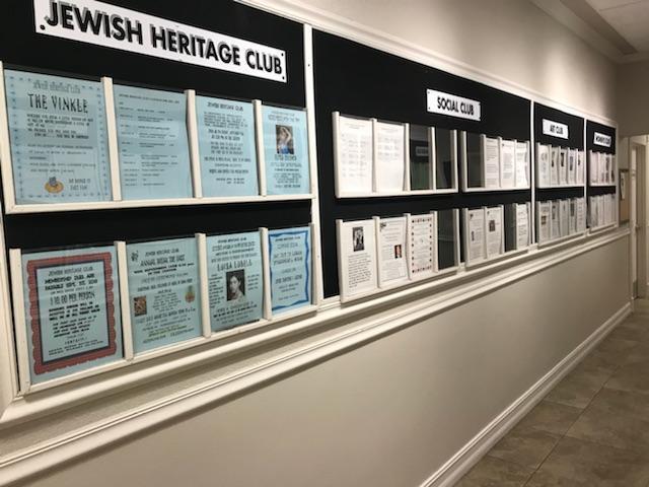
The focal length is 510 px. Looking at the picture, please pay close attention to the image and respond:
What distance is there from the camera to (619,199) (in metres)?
5.95

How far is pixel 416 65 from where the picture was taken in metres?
2.52

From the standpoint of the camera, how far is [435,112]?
2666 mm

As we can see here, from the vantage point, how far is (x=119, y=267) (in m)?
1.35

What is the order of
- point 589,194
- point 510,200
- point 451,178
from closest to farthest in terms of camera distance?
point 451,178, point 510,200, point 589,194

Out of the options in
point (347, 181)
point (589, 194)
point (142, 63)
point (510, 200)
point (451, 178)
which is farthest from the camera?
point (589, 194)

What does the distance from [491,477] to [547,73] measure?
9.77 ft

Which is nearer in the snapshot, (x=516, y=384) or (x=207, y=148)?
(x=207, y=148)

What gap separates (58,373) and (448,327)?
2.08m

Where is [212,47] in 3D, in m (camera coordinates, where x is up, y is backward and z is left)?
(0.60, -1.57, 0.34)

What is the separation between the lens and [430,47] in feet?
8.66

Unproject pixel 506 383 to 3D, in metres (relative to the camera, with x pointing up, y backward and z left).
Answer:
(-0.94, -3.46, -1.22)

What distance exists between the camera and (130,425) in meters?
1.38

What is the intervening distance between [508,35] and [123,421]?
3284mm

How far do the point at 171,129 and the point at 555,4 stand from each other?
12.1 ft

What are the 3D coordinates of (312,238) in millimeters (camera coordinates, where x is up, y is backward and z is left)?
(17, -1938, 44)

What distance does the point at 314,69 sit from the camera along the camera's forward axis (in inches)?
76.7

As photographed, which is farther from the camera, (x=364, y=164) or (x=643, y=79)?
(x=643, y=79)

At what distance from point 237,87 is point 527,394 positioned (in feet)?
10.4

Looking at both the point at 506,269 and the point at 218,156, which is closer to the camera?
the point at 218,156

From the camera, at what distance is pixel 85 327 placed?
129cm

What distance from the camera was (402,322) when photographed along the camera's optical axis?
2451 millimetres

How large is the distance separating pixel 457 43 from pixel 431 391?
1.91 metres
